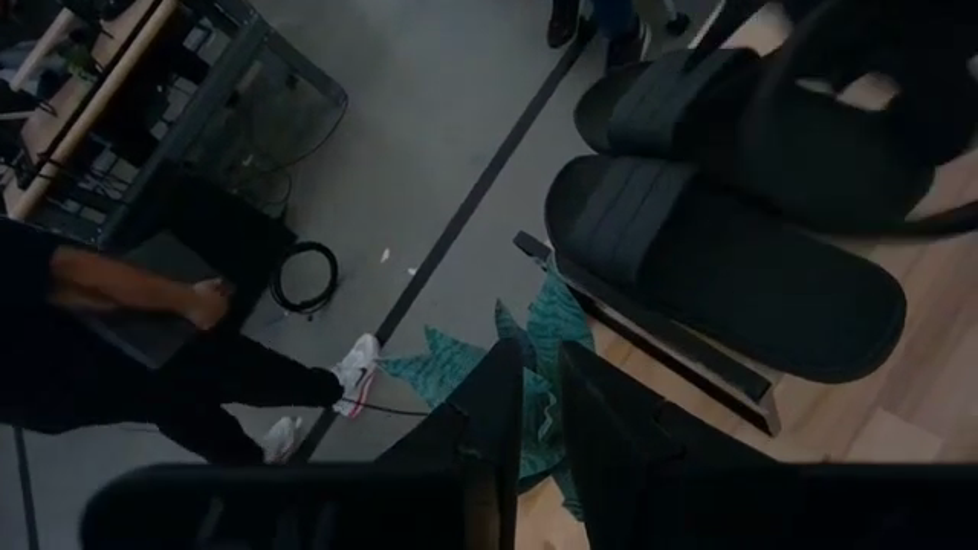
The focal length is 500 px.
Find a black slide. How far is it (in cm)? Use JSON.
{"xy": [799, 304], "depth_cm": 27.6}
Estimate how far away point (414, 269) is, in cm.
188.0
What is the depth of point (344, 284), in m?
2.039
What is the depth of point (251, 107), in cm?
283.0
